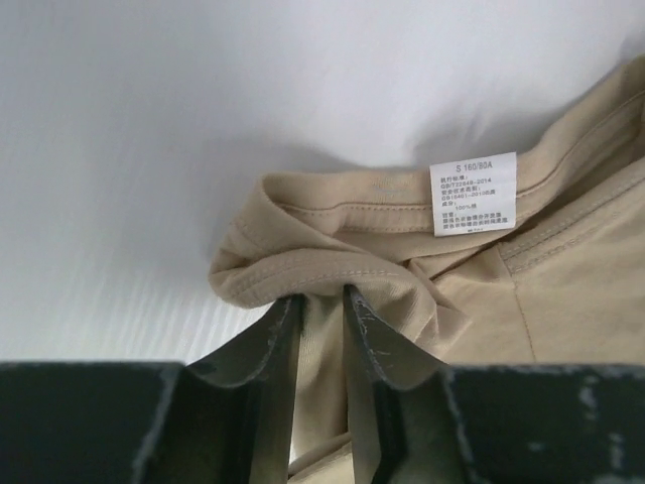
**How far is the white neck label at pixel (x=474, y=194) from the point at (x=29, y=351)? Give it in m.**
0.169 metres

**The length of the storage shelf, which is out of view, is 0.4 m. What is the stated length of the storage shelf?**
The stated length of the storage shelf is 0.4 m.

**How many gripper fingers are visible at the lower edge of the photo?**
Two gripper fingers.

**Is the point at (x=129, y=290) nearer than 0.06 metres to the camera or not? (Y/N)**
N

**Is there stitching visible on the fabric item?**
Yes, lines of stitching are visible on the fabric.

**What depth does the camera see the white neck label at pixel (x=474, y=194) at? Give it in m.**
0.142 metres

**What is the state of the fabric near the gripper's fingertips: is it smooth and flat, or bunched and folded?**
The fabric near the fingertips is bunched and folded.

